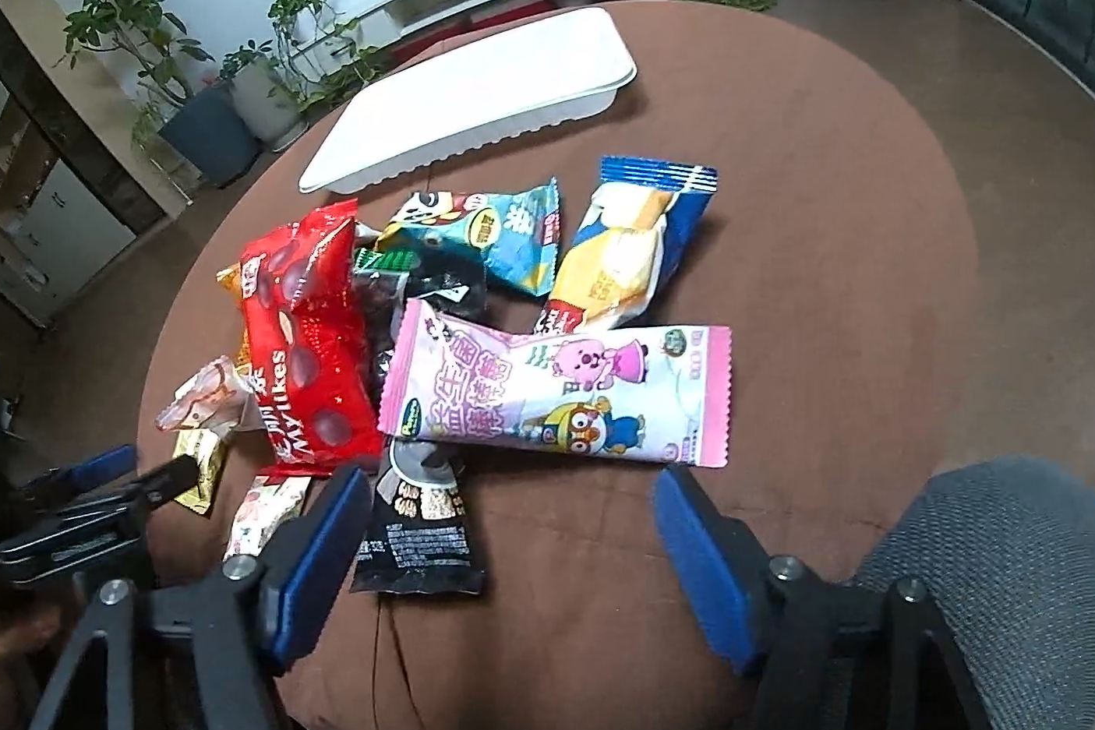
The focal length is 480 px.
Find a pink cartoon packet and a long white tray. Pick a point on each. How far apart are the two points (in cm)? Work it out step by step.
Pink cartoon packet: at (626, 392), depth ≈ 15.0 cm
Long white tray: at (548, 72), depth ≈ 36.7 cm
Offset across the image ≈ 25.4 cm
Depth offset = 36.7 - 15.0 = 21.7 cm
Straight-line distance = sqrt(offset across the image^2 + depth offset^2) = sqrt(25.4^2 + 21.7^2) = 33.4 cm
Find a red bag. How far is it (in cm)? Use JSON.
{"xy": [302, 315], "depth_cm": 17.8}
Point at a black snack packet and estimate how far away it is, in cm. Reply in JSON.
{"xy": [414, 550], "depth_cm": 15.0}
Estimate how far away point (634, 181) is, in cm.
20.7
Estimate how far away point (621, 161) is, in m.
0.213
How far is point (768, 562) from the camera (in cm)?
7.2
